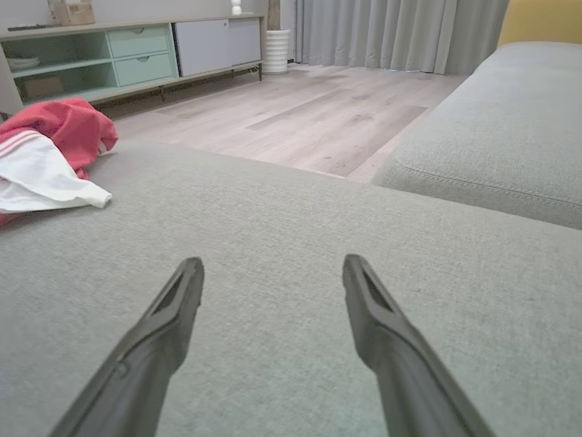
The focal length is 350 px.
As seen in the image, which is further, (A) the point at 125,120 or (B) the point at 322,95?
(B) the point at 322,95

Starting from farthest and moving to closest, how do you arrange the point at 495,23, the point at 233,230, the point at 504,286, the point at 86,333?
the point at 495,23
the point at 233,230
the point at 504,286
the point at 86,333

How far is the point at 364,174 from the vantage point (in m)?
1.332

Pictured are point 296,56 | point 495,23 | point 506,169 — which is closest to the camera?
point 506,169

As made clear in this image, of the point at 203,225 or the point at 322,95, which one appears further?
the point at 322,95

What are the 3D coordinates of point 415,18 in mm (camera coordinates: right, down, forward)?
(1086, -1744, 3163)

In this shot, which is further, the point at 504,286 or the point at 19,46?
the point at 19,46

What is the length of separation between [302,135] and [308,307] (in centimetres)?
159.7

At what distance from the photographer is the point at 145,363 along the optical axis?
0.067m

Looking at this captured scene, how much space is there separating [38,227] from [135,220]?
0.090 meters

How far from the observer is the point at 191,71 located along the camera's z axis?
7.701 feet

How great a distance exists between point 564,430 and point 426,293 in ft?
0.306

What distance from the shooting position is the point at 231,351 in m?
0.184

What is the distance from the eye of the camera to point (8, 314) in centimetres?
21.2

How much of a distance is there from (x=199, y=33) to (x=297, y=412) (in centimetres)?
260.1

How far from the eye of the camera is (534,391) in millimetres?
165

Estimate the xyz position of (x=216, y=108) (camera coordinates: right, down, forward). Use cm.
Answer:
(-48.3, -71.0, 224.3)

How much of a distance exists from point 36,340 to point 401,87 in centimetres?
287.3

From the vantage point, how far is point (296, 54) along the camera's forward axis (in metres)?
3.856

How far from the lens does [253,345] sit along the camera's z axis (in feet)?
0.613

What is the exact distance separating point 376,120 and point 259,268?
1849 millimetres

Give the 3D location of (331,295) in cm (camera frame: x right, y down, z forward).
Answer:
(2.6, 4.9, 22.0)

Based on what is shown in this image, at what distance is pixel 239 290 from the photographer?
223 millimetres
